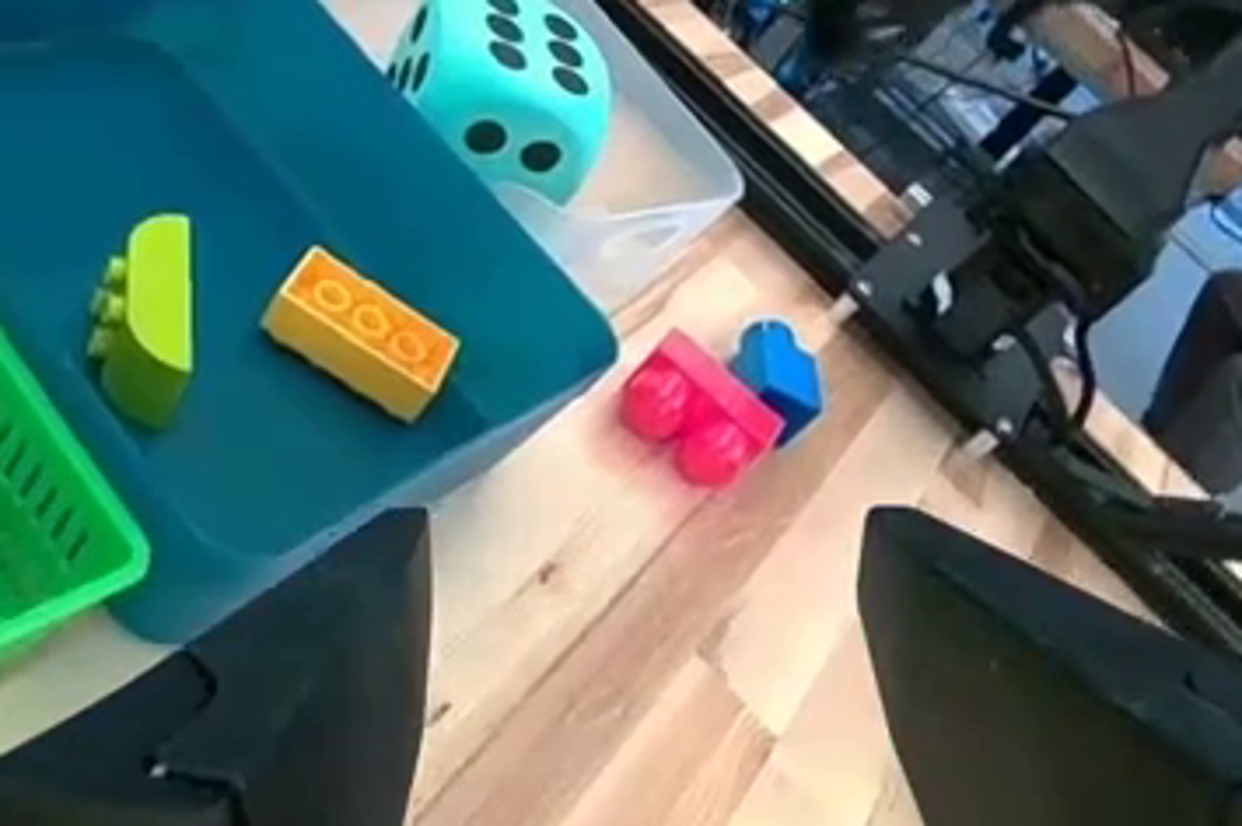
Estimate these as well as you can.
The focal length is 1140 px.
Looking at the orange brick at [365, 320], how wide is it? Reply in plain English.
Just about 3.9 cm.
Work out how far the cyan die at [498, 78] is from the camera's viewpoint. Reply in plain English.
It's about 44.4 cm away.
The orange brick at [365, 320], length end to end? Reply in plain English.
Looks like 6.7 cm.
